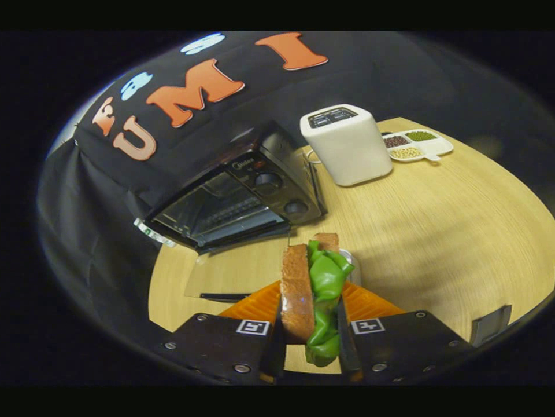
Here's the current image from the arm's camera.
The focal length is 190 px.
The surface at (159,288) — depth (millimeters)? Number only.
578
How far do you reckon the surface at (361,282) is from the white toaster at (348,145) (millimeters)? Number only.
227
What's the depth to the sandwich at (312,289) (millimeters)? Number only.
100
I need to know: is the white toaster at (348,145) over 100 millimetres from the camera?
yes
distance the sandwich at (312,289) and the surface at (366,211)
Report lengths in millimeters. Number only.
215
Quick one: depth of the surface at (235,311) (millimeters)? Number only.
88
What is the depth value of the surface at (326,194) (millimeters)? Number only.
352
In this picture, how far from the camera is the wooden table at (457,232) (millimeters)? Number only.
155
